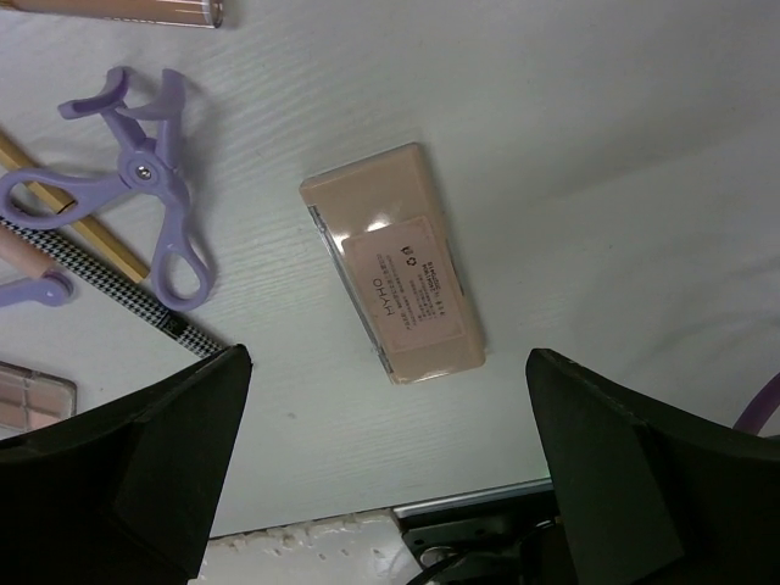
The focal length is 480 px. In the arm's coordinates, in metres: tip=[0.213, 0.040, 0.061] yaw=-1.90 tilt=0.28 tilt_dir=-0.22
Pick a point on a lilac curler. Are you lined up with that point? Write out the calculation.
Lilac curler: at (148, 163)
Going straight down, the gripper lands at: (392, 265)
Gap right in the picture ≈ -0.082 m
Gap up in the picture ≈ 0.048 m
Picture right, in the arm's axes = (cos(yaw), sin(yaw)) = (cos(-1.90), sin(-1.90)) = (-0.323, -0.946)
Picture up, in the arm's axes = (-sin(yaw), cos(yaw)) = (0.946, -0.323)
Move = gap right · picture right + gap up · picture up = -0.082 · (-0.323, -0.946) + 0.048 · (0.946, -0.323) = (0.072, 0.062) m
New position = tip + move = (0.213, 0.040) + (0.072, 0.062) = (0.285, 0.102) m
Length of the move = √(0.072² + 0.062²) = 0.095 m
Lined up (within 0.02 m)? 0.095 ≥ 0.02, so no
